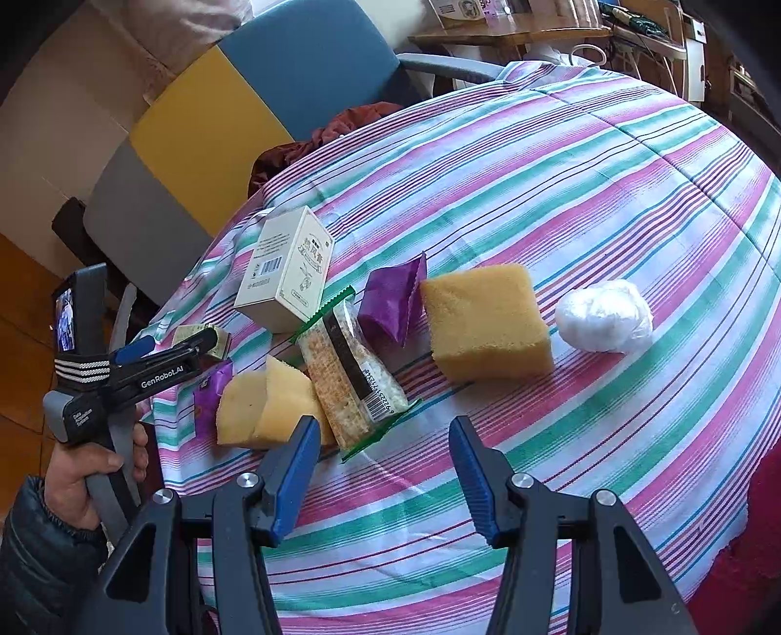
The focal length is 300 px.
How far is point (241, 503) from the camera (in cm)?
6.4
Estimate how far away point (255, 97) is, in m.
0.535
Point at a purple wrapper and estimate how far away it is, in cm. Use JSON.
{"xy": [391, 303], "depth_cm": 17.6}
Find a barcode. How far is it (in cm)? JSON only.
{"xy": [269, 265], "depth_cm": 22.0}
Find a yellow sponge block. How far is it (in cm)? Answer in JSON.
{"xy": [489, 331], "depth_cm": 14.2}
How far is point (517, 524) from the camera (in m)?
0.062
